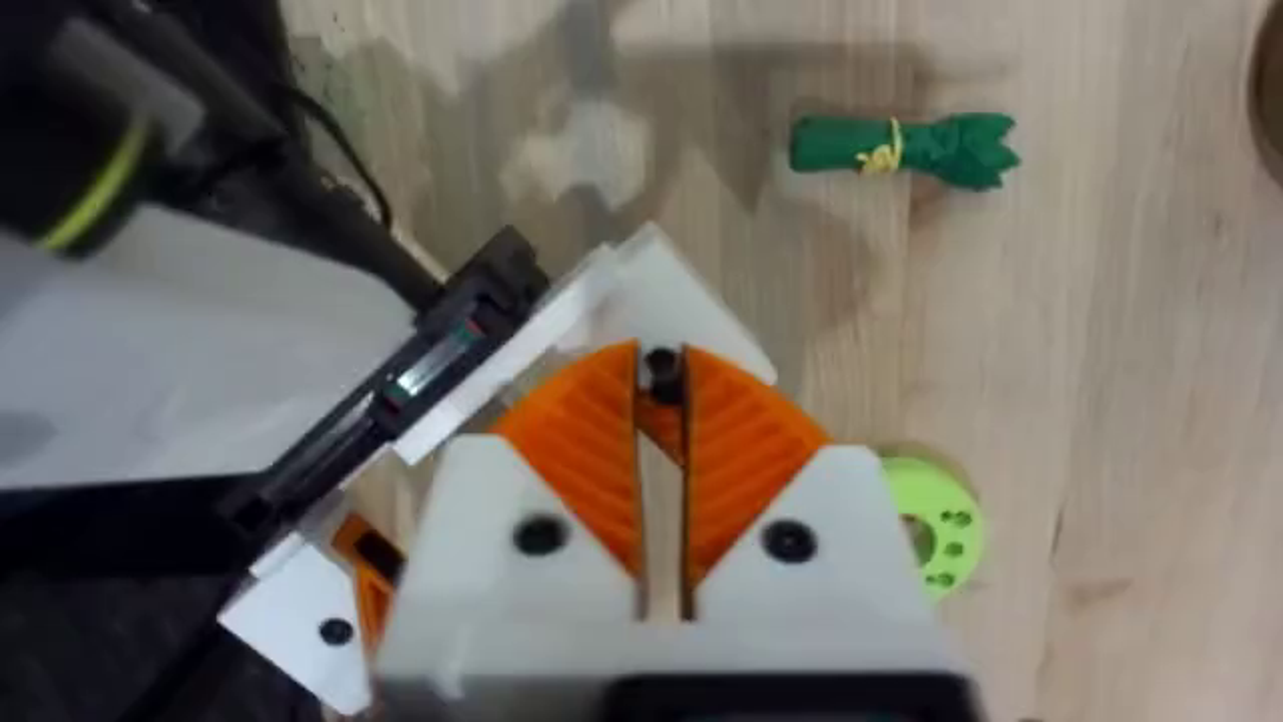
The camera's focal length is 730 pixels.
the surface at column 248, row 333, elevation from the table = 23.4 cm
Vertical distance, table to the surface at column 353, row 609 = 18.3 cm
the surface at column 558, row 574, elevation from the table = 28.7 cm
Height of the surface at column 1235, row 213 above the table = 0.0 cm
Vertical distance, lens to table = 36.3 cm
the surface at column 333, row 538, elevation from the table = 17.6 cm
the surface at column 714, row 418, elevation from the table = 24.5 cm
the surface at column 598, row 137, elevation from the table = 0.0 cm
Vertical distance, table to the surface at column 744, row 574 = 28.6 cm
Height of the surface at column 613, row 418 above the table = 24.8 cm
